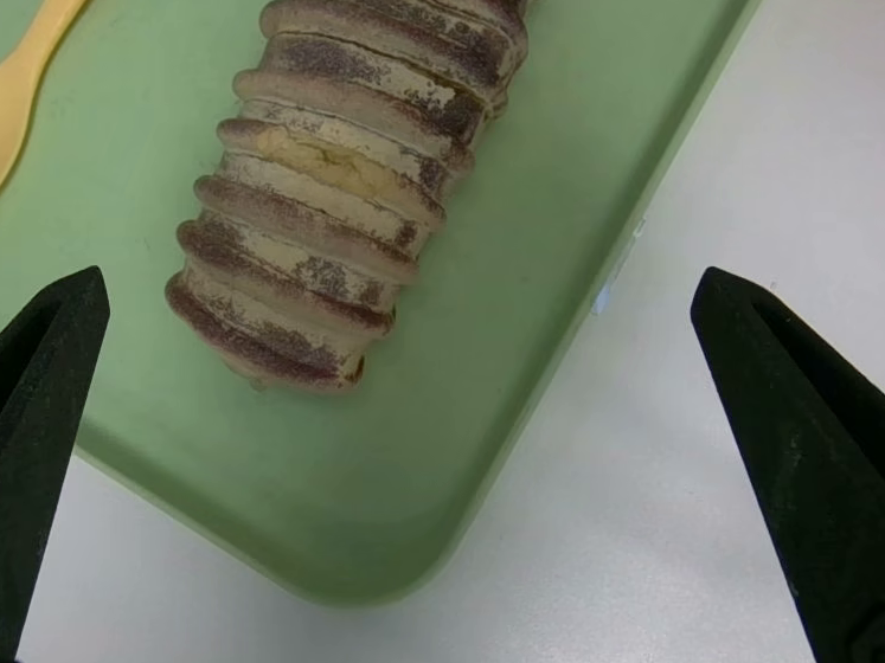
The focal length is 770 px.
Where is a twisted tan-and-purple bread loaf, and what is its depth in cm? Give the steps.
Location: (374, 87)
Opposite edges: (240, 74), (469, 170)
Apparent size = sqrt((469 - 240)^2 + (170 - 74)^2) = 248 px
Physical size ≈ 6.5 cm
Depth = focal length * physical size / apparent size = 770 * 6.5 / 248 = 20.2 cm
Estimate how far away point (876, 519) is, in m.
0.075
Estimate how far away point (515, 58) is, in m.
0.205
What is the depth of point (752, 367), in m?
0.099
